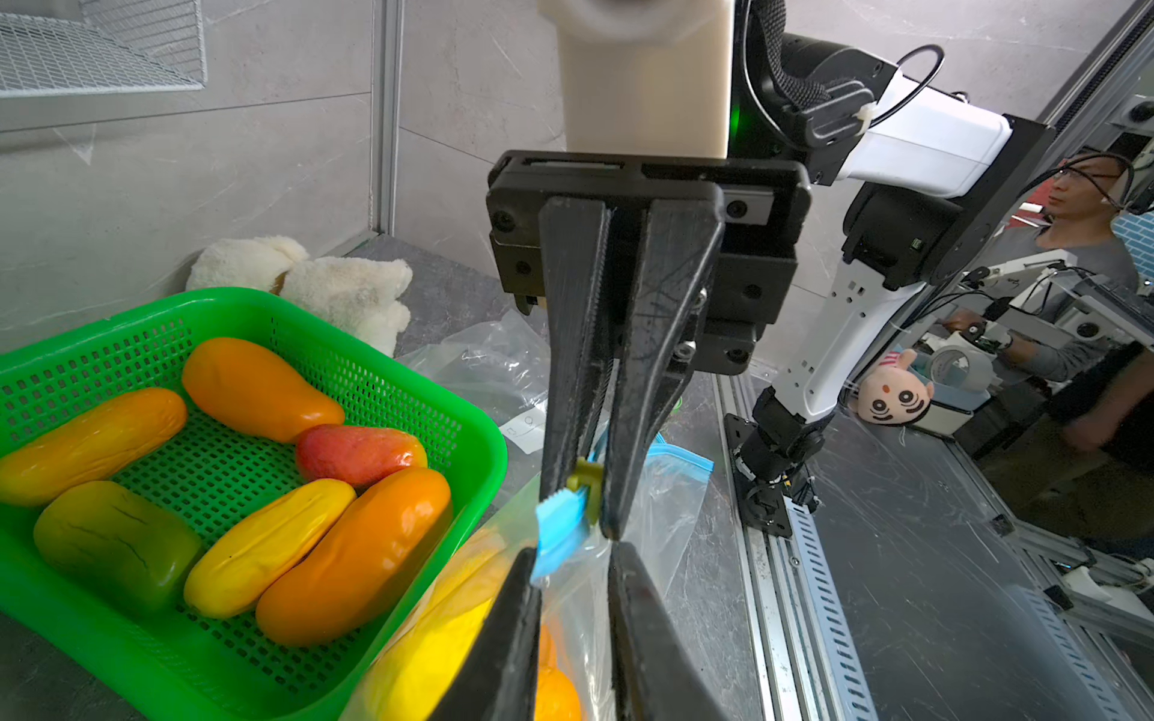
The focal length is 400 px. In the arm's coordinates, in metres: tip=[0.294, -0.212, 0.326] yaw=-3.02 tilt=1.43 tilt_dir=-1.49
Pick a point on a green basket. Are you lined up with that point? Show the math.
Green basket: at (246, 469)
Going straight down, the gripper lands at: (576, 572)
Gap right in the picture ≈ -0.252 m
Gap up in the picture ≈ 0.205 m
Picture right, in the arm's axes = (cos(yaw), sin(yaw)) = (cos(-3.02), sin(-3.02)) = (-0.993, -0.121)
Picture up, in the arm's axes = (-sin(yaw), cos(yaw)) = (0.121, -0.993)
Move = gap right * picture right + gap up * picture up = -0.252 * (-0.993, -0.121) + 0.205 * (0.121, -0.993) = (0.275, -0.173) m
Goal = tip + move = (0.294, -0.212) + (0.275, -0.173) = (0.569, -0.385) m
Length of the move = sqrt(0.275^2 + (-0.173)^2) = 0.325 m
Lined up (within 0.02 m)? 0.325 >= 0.02, so no
